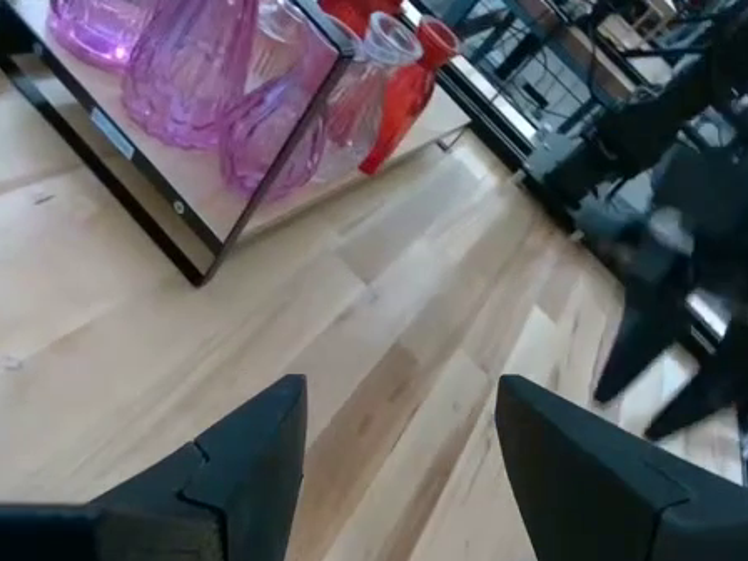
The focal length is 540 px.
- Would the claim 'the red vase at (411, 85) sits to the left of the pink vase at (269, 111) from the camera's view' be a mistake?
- yes
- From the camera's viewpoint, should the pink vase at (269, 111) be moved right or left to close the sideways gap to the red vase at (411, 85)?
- right
